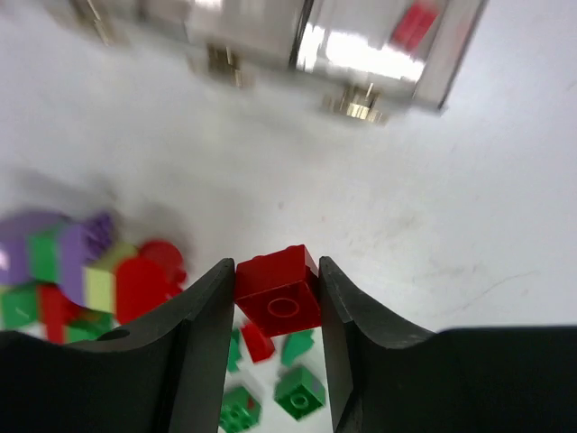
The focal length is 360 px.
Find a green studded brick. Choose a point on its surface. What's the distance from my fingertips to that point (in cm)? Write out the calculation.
Where the fingertips would meet: at (277, 265), depth ≈ 14.9 cm
Green studded brick: at (299, 392), depth ≈ 29.0 cm
Forward = object depth − fingertip depth = 29.0 − 14.9 = 14.1 cm
Right of the fingertips ≈ 1.3 cm
Down from the fingertips ≈ 12.3 cm
Distance = √(forward² + right² + down²) = √(14.1² + 1.3² + 12.3²) = 18.8 cm
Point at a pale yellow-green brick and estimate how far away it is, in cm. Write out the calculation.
Location: (99, 275)
Edge pixels: (92, 308), (117, 242)
Span in pixels = √((117 − 92)² + (308 − 242)²) = 71 px
Physical span ≈ 5.1 cm
Depth = focal length × physical span ÷ span in pixels = 360 × 5.1 ÷ 71 = 25.9 cm
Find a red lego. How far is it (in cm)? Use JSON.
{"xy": [277, 283], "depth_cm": 13.4}
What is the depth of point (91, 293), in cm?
24.4
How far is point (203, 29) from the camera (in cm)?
22.7
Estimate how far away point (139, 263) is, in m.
0.235
